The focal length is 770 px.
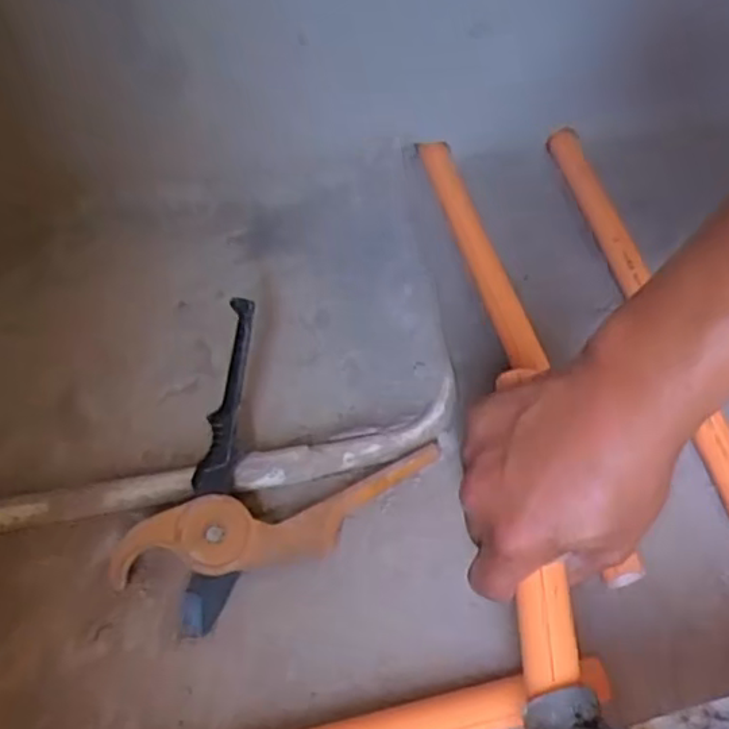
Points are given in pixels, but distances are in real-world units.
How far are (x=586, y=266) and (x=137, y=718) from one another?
0.469m

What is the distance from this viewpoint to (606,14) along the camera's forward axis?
61.5 cm

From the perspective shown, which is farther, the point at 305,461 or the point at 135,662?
the point at 305,461

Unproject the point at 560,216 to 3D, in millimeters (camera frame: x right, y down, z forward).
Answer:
(172, -129, 674)

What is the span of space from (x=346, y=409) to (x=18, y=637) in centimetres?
25.2

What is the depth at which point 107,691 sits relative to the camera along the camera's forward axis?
43.2 centimetres

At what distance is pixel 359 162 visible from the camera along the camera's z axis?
68.7cm

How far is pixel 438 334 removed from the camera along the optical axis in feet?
1.902

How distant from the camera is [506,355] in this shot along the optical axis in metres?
0.581

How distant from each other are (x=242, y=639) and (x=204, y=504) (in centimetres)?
8.3

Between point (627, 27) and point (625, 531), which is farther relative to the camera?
point (627, 27)

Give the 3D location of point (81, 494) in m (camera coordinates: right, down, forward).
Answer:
(-0.179, 0.083, 0.488)

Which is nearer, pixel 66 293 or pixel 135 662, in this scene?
pixel 135 662

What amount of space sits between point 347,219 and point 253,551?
1.000 ft

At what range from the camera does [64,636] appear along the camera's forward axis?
44.7cm

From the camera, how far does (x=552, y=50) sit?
63.5 cm

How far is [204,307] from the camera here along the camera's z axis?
2.011 ft

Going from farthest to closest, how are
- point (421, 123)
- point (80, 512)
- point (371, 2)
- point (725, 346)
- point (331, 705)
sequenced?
point (421, 123) → point (371, 2) → point (80, 512) → point (331, 705) → point (725, 346)

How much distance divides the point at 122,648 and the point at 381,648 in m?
0.151

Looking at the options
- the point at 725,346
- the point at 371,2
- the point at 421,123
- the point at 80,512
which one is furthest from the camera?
the point at 421,123

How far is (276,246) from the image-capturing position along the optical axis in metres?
0.642

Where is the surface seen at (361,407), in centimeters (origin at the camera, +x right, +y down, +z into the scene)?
(-0.2, 3.1, 56.0)

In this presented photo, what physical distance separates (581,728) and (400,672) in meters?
0.147
